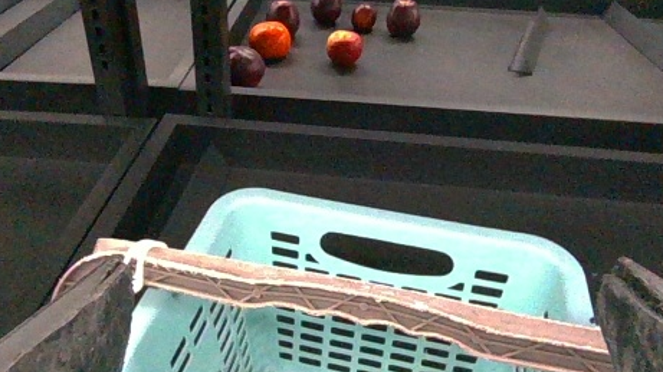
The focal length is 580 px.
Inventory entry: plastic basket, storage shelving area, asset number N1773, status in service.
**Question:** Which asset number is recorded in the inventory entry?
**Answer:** N1773

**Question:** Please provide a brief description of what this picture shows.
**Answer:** A light turquoise plastic basket stands in front of dark shelving that holds several red, orange and dark purple fruit-like objects, with a brownish strip stretched across the foreground.

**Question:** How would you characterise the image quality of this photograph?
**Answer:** The image is somewhat grainy, with visible noise in the darker areas.

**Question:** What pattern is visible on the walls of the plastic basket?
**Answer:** The walls have rows of small slotted openings.

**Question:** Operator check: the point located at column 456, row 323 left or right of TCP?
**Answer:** Right.

